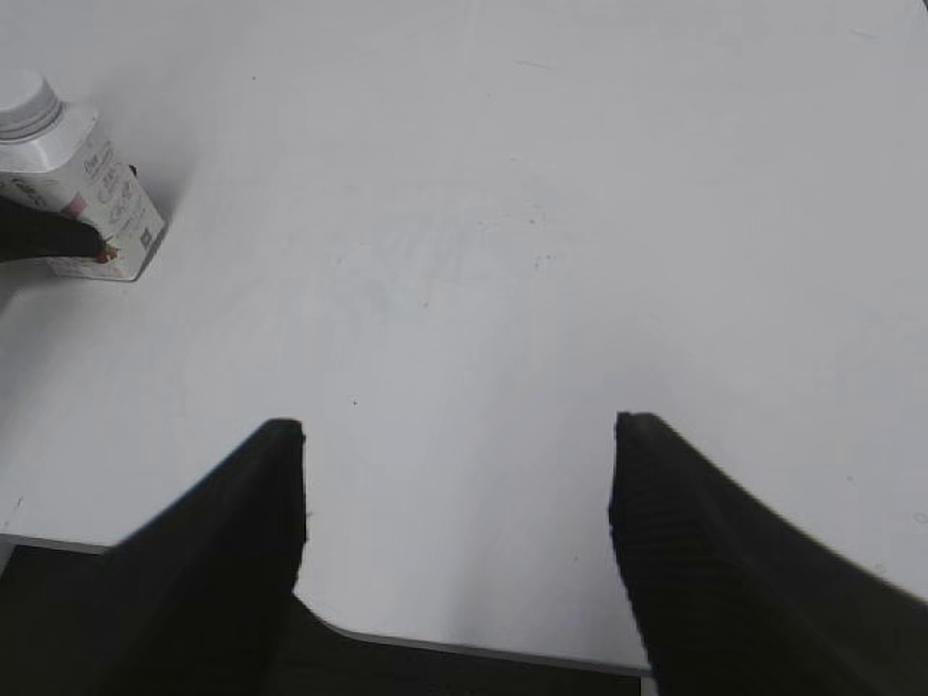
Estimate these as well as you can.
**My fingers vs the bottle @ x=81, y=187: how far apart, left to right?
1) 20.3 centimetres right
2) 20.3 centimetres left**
2) 20.3 centimetres left

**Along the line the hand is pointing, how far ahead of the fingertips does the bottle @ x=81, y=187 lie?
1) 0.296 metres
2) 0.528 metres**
1) 0.296 metres

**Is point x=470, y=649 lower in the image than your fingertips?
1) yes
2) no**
1) yes

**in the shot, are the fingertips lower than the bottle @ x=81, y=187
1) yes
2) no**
1) yes

